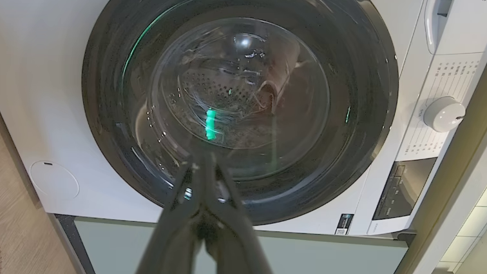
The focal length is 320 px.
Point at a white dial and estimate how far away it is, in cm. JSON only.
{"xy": [442, 114], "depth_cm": 47.7}
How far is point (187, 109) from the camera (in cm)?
54.5
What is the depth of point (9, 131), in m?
0.61
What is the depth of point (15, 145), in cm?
63.6
